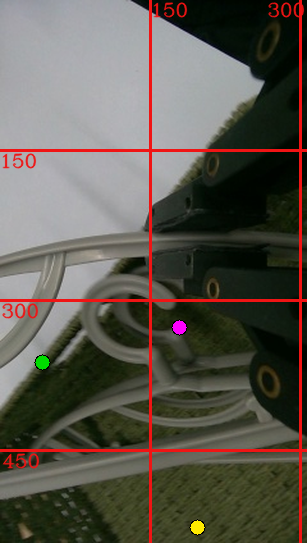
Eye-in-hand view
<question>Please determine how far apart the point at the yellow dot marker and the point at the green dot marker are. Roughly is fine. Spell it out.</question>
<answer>two hundred twenty-six millimetres</answer>
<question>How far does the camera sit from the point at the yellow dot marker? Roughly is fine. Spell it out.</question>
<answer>two hundred sixty millimetres</answer>
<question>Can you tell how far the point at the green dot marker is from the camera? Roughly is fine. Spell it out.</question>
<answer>one hundred eighty-seven millimetres</answer>
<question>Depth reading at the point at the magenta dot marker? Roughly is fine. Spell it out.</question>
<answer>two hundred seventy millimetres</answer>
